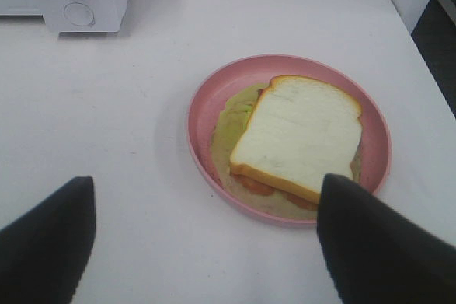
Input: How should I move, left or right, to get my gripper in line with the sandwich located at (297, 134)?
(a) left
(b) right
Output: (b)
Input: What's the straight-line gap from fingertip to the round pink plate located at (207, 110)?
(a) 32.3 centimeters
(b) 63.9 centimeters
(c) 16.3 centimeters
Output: (a)
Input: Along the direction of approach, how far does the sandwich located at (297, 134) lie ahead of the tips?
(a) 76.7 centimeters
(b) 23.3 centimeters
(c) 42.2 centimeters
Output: (b)
